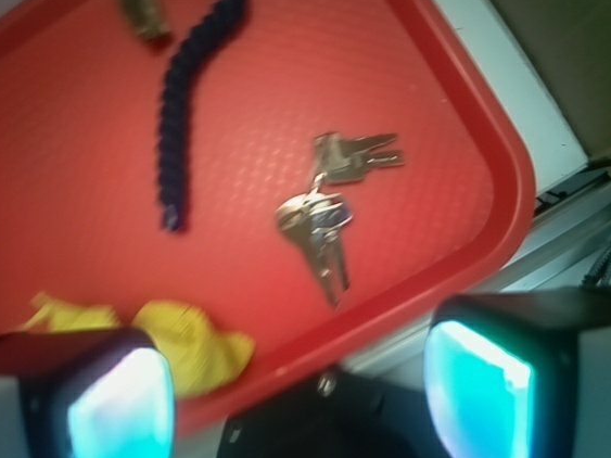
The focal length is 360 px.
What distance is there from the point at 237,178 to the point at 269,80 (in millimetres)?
63

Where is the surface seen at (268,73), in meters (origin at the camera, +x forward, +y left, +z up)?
(0.215, 0.022, 0.095)

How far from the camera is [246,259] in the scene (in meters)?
0.208

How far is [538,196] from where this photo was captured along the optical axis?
8.28 inches

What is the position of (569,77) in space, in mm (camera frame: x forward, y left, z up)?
(197, -154, 88)

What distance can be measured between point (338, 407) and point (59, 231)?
0.195 meters

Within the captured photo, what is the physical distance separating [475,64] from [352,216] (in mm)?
111

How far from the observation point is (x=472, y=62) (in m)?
0.197

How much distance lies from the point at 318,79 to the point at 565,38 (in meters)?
0.141

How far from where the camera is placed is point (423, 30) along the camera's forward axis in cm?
20.5

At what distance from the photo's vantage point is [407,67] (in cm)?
21.3

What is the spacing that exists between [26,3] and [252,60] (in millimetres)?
163

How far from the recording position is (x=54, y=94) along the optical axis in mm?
219

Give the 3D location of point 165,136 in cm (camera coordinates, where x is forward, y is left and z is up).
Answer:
(19.9, 7.9, 5.2)

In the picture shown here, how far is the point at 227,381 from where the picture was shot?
0.608 feet

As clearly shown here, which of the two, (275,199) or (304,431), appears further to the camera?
(275,199)

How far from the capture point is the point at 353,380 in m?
0.188

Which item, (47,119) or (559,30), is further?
(47,119)

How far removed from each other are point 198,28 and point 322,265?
6.16 inches

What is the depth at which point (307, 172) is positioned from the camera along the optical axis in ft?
0.689

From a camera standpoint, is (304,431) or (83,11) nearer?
(304,431)
